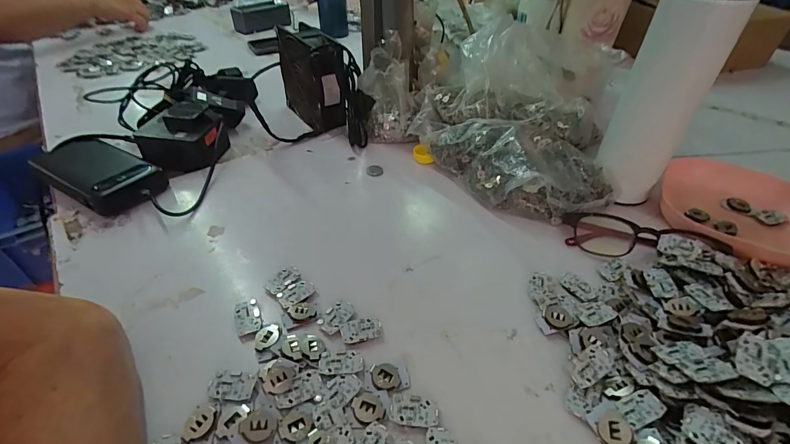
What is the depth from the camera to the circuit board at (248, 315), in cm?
28.9
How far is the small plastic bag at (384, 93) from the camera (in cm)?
47.3
